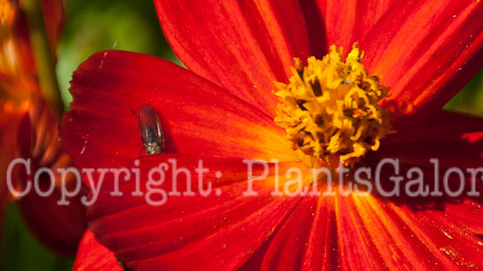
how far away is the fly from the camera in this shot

Around 12.2 centimetres

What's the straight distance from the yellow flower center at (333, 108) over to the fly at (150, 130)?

Around 1.9 centimetres

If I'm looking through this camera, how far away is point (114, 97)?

Around 12.2 centimetres

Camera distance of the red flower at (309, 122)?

Around 12.5 centimetres

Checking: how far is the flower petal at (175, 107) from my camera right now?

Around 12.4 centimetres

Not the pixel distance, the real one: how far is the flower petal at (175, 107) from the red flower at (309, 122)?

Around 1.3 centimetres

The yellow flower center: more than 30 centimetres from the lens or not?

No

